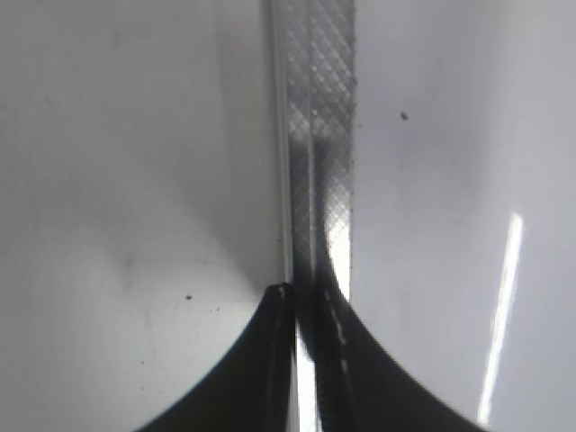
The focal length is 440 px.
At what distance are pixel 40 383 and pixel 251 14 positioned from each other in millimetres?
113

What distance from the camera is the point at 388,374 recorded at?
7.6 cm

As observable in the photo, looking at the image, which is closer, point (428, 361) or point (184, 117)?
point (184, 117)

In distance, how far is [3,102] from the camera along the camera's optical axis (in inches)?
3.87

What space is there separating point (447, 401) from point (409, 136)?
9.1 cm

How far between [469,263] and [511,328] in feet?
0.098

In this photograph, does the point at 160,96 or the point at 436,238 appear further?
the point at 436,238

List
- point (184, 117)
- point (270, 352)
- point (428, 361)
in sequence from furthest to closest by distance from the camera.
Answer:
point (428, 361) > point (184, 117) > point (270, 352)

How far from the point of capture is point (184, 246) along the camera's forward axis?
0.115 metres

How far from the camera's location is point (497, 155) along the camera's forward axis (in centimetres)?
11.8

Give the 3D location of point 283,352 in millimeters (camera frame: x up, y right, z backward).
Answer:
(-30, -1, -88)

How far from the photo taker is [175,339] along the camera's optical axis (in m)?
0.125

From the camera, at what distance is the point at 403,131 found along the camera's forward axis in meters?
0.110

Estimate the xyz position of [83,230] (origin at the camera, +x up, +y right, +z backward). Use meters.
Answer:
(-0.007, -0.051, -0.110)

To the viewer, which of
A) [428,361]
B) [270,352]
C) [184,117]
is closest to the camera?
[270,352]

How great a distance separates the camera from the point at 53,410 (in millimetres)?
128

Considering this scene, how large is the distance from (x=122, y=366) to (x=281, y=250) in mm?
56

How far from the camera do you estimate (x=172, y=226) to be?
0.371 feet

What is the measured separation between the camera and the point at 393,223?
0.391 ft

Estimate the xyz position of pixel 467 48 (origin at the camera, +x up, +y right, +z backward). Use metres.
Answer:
(0.037, 0.043, -0.106)

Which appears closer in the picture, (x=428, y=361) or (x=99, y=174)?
(x=99, y=174)

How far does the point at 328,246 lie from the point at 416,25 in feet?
0.187
